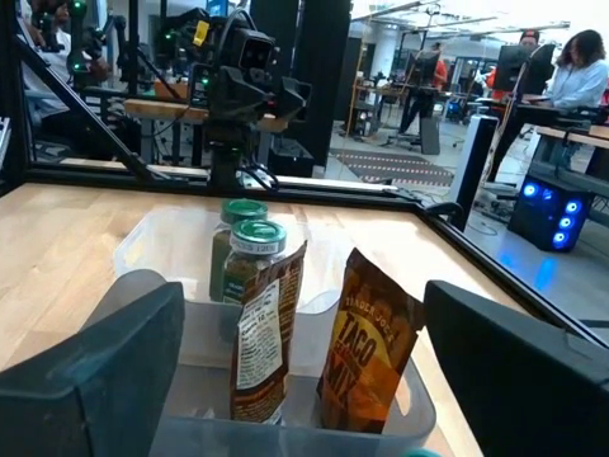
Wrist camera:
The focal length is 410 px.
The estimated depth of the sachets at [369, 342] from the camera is 10.2 in.
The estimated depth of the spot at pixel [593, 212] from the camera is 156.6 in.
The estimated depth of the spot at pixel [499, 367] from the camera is 3.2 in.
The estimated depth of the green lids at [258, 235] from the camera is 12.7 in.
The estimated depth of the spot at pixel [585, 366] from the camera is 2.6 in.
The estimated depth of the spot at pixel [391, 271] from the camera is 22.8 in.
